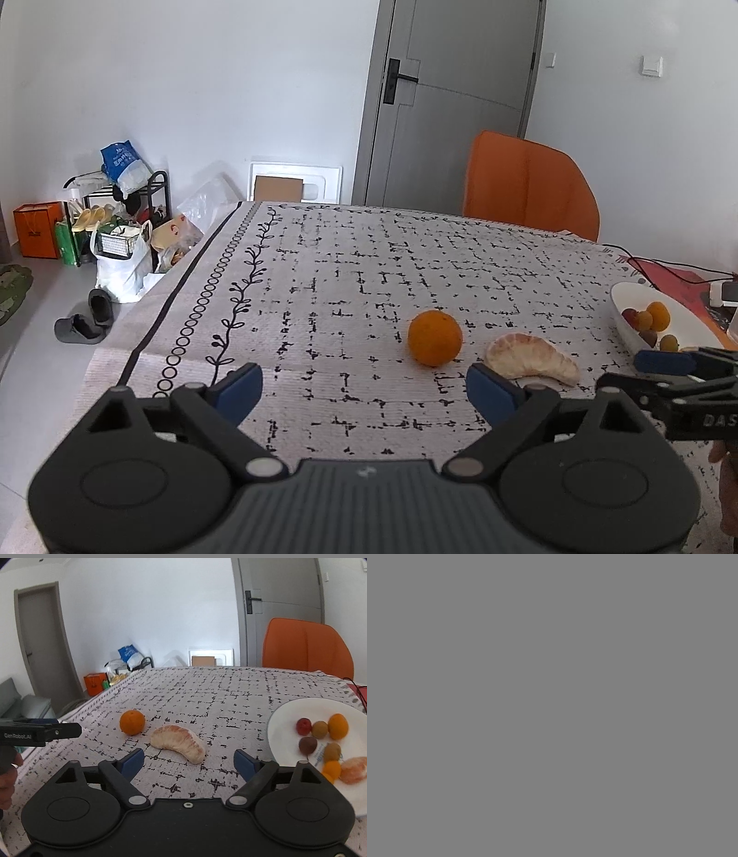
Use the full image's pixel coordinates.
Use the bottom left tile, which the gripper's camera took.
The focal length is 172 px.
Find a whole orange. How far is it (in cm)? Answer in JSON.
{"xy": [132, 722], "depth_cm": 25.7}
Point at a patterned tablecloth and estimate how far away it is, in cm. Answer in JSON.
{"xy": [229, 695], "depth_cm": 33.6}
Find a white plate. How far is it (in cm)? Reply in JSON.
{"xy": [286, 714], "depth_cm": 21.3}
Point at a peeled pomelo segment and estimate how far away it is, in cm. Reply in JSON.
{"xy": [178, 740], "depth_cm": 22.4}
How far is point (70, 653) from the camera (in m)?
2.091
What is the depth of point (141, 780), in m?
0.188
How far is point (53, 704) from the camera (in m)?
1.960
